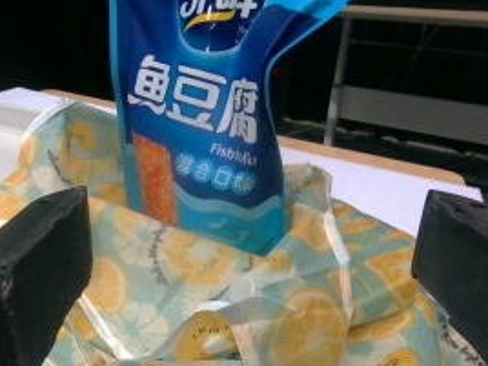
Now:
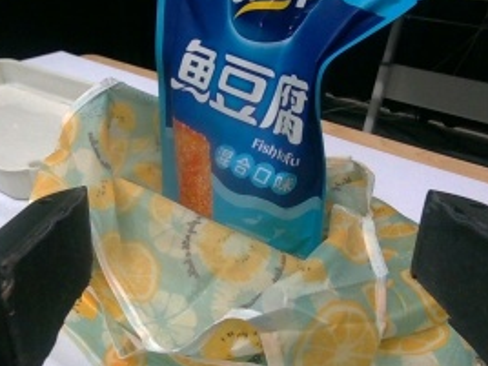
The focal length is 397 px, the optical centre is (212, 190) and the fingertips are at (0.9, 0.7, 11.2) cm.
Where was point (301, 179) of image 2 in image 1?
[260, 177]
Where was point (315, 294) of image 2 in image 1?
[282, 282]
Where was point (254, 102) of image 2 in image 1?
[209, 109]
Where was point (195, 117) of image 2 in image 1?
[154, 129]
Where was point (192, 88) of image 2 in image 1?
[148, 101]
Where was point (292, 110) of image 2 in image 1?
[244, 111]
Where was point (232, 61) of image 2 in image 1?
[184, 71]
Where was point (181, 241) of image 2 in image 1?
[147, 250]
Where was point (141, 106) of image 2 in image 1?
[100, 124]
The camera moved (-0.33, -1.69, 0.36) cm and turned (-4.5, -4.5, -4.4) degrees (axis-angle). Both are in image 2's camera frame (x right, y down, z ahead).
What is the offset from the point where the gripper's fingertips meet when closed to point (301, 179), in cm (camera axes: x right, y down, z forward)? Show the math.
In image 1: (260, 177)
Lens distortion: small
Corrected for the turn = (260, 177) rotated by (4.5, 4.5, 4.4) degrees = (294, 150)
Disparity in y = 150 - 179 = -29 px
Pixels from centre = 150 - 190 = -40 px
Depth = (focal length × move down - pixels from centre × move ahead) / disparity = (397 × (-1.69) - (-40) × 0.36) / (-29) = (-670.93 - (-14.4)) / (-29) = -656.53 / (-29) = 22.6 cm
Right of the camera = (x - centre x) × depth / focal length = (301 - 212) × 22.6 / 397 = 5.1 cm
Down from the camera = (y - centre y) × depth / focal length = (179 - 190) × 22.6 / 397 = -0.6 cm
From the fingertips = (right, down, depth) - fingertips = (5.1, -0.6, 22.6) - (0.9, 0.7, 11.2) = (4.2, -1.3, 11.4) cm
If I closed now, would that point be between the fingertips? no
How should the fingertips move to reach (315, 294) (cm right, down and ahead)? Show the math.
In image 1: (282, 282)
Lens distortion: small
Corrected for the turn = (282, 282) rotated by (4.5, 4.5, 4.4) degrees = (307, 257)
Disparity in y = 257 - 294 = -37 px
Pixels from centre = 257 - 190 = 67 px
Depth = (focal length × move down - pixels from centre × move ahead) / disparity = (397 × (-1.69) - 67 × 0.36) / (-37) = (-670.93 - 24.12) / (-37) = -695.05 / (-37) = 18.8 cm
Right of the camera = (x - centre x) × depth / focal length = (315 - 212) × 18.8 / 397 = 4.9 cm
Down from the camera = (y - centre y) × depth / focal length = (294 - 190) × 18.8 / 397 = 4.9 cm
From the fingertips = (right, down, depth) - fingertips = (4.9, 4.9, 18.8) - (0.9, 0.7, 11.2) = (4.0, 4.2, 7.6) cm
If I closed now, would that point be between the fingertips? no
